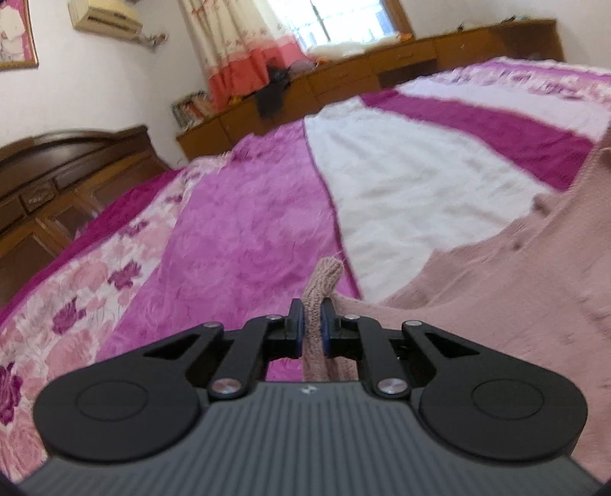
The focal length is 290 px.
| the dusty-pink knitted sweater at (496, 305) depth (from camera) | 18 cm |
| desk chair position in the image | No desk chair visible |
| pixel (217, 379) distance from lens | 6 cm |
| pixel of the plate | No plate visible |
